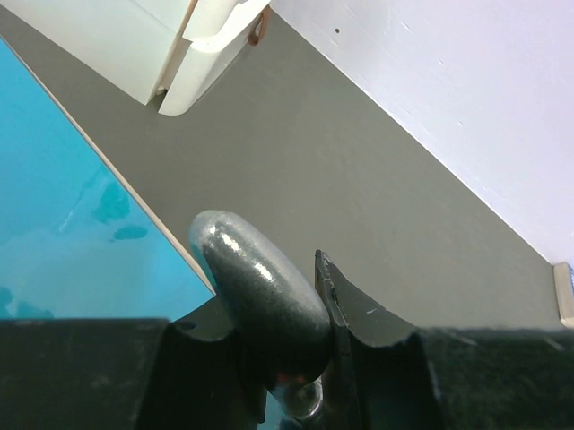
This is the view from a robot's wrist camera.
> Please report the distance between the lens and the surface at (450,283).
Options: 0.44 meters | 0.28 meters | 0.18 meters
0.44 meters
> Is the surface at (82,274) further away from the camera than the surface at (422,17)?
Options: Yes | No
No
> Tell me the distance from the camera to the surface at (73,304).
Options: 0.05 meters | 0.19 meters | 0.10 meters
0.19 meters
